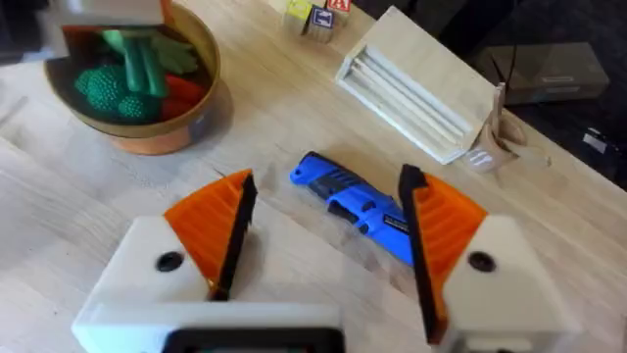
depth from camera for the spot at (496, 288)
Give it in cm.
10.7 cm
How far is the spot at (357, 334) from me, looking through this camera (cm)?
39.4 cm
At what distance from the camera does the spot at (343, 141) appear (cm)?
48.0 cm
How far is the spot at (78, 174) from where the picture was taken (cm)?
38.8 cm
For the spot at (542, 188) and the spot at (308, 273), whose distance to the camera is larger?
the spot at (542, 188)
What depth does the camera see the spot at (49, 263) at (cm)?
35.1 cm
